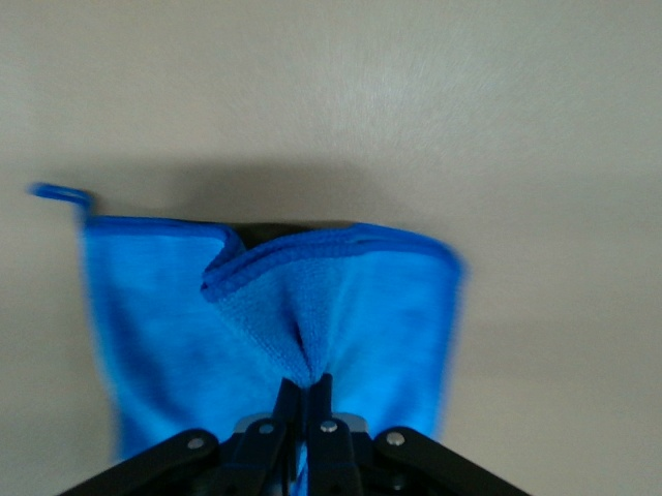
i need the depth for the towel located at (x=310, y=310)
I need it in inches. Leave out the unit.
6.1
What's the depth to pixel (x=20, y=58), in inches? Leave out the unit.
7.1
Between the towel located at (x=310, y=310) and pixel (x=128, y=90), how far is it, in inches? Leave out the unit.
5.3
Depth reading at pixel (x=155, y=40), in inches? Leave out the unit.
7.0
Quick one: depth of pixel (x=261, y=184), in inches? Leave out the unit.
7.7
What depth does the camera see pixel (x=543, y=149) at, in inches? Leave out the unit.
7.5
